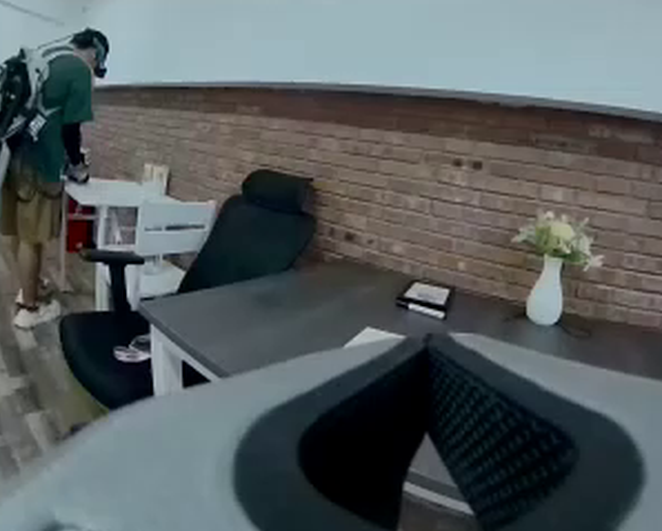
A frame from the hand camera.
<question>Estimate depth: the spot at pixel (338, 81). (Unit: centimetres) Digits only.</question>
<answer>114.3</answer>
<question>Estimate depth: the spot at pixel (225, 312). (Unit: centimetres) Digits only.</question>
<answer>79.0</answer>
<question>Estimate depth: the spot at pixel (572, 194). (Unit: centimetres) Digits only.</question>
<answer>86.1</answer>
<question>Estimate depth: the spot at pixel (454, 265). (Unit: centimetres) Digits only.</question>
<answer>113.4</answer>
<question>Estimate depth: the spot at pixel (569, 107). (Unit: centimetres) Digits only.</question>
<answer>74.1</answer>
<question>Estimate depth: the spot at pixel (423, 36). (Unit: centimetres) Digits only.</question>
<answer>91.9</answer>
